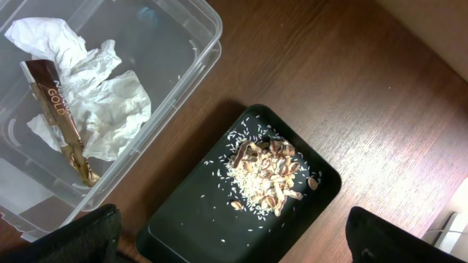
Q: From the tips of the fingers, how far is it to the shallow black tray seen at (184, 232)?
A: roughly 30.9 cm
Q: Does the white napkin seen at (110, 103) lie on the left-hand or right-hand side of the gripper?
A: left
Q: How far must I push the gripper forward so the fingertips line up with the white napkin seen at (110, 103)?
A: roughly 23.7 cm
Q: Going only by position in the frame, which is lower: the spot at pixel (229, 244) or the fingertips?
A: the spot at pixel (229, 244)
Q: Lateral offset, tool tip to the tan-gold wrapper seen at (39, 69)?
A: left: 22.7 cm
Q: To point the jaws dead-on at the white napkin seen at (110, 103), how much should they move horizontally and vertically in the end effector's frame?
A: left: 16.9 cm / down: 2.9 cm
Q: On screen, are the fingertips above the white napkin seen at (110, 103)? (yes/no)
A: no
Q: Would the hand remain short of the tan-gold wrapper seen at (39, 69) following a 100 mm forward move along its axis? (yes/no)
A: yes
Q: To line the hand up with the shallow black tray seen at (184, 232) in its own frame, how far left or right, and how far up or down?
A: left: 7.5 cm / down: 22.6 cm
